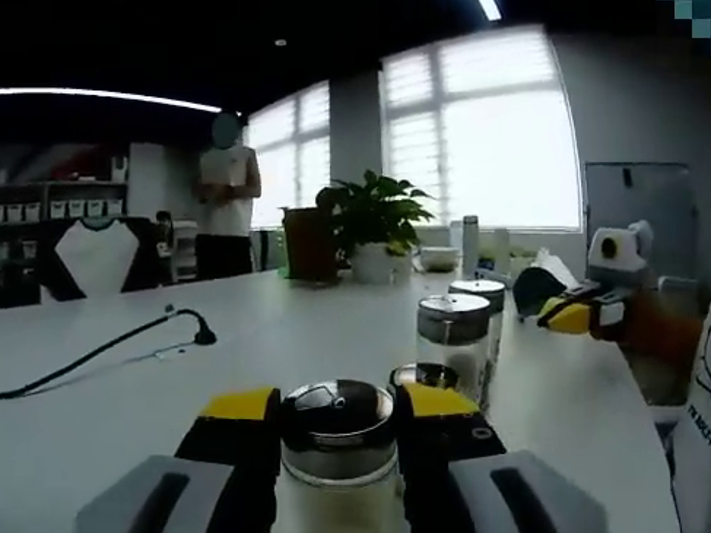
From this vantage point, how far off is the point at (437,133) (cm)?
246 cm
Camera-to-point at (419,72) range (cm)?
245 cm
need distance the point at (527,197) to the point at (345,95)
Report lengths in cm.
212 cm
